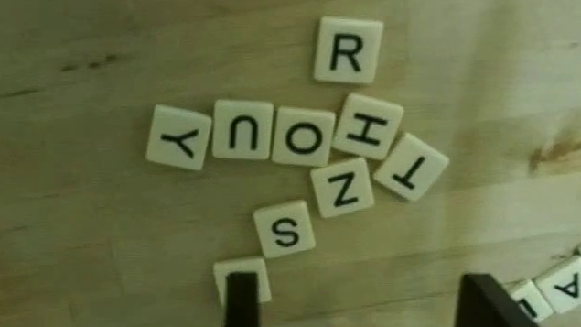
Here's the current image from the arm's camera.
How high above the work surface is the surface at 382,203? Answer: 0 mm.
